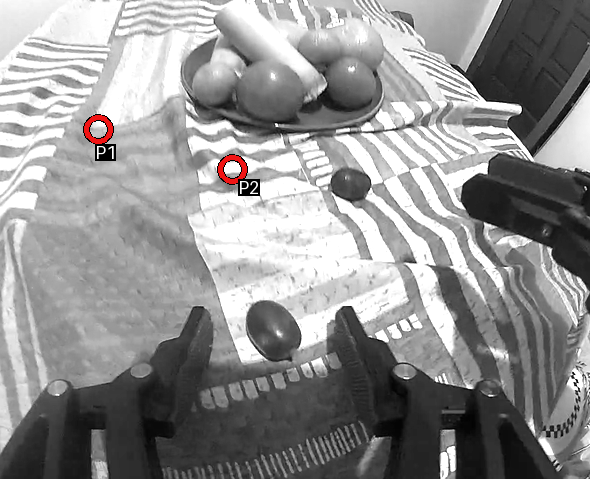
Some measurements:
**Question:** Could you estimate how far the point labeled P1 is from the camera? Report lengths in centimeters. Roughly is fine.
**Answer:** About 20 cm

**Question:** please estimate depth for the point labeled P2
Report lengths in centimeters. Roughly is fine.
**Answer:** About 18 cm

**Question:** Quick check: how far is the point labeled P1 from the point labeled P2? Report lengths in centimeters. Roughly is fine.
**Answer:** About 14 cm

